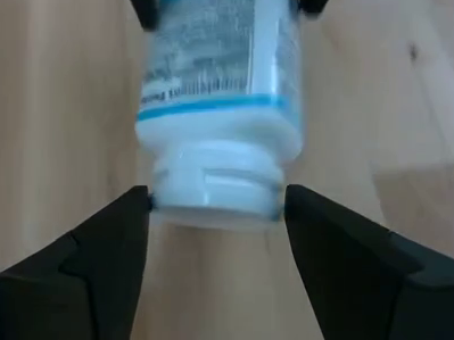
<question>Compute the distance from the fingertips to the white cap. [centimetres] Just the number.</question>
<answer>1.6</answer>
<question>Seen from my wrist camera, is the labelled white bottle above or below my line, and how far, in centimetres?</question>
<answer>2.7 up</answer>
